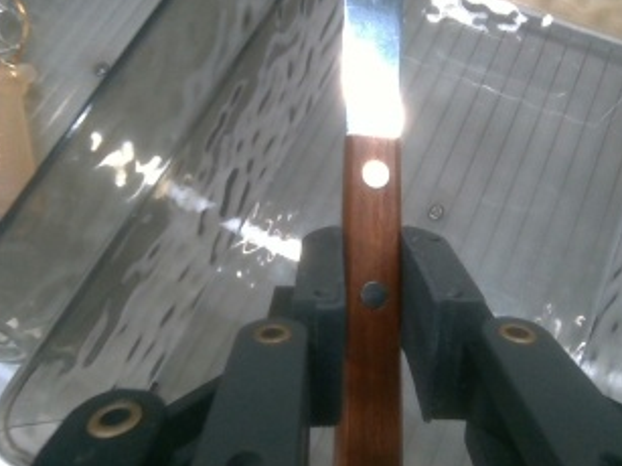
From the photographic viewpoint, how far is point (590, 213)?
0.615ft

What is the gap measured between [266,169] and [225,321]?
0.219 feet

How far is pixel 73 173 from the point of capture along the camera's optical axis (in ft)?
0.45

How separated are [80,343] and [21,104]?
153 millimetres

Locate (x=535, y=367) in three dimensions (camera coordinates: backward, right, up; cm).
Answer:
(-6.0, 3.2, -1.9)

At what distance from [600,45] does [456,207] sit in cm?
11.9

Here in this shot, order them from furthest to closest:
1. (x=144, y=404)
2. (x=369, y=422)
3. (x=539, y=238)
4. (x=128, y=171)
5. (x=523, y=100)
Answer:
(x=523, y=100), (x=539, y=238), (x=128, y=171), (x=369, y=422), (x=144, y=404)

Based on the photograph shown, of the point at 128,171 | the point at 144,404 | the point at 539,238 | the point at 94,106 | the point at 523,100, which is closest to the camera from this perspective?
the point at 144,404

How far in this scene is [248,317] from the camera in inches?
7.28

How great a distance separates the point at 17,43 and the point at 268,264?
7.04 inches

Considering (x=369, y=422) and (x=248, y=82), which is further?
(x=248, y=82)

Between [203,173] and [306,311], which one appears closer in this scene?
[306,311]

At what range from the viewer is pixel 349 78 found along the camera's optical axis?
0.10 m

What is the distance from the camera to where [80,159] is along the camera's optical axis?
5.39 inches

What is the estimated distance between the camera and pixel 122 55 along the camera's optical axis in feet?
0.45

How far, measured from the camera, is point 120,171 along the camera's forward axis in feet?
0.51

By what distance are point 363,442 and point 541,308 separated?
0.12 meters

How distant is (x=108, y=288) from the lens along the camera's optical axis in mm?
123

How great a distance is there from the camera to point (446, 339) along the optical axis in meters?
0.07

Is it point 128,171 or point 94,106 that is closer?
point 94,106

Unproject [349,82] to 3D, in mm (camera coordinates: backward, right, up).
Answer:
(-95, 8, 33)

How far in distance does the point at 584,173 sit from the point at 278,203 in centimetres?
14.0

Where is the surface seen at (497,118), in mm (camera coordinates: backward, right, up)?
(-206, 89, 55)
